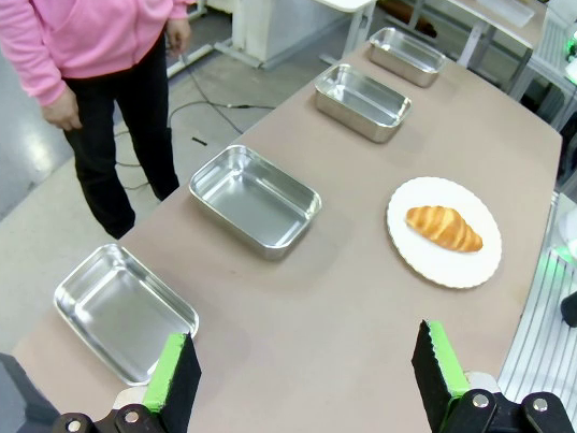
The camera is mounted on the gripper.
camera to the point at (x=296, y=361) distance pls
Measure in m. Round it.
0.50
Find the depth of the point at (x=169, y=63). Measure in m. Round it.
2.22
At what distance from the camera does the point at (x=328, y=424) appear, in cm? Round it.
46
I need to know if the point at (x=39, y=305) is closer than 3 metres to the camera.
Yep.
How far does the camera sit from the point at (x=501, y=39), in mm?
2873
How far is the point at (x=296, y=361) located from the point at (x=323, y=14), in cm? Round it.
247
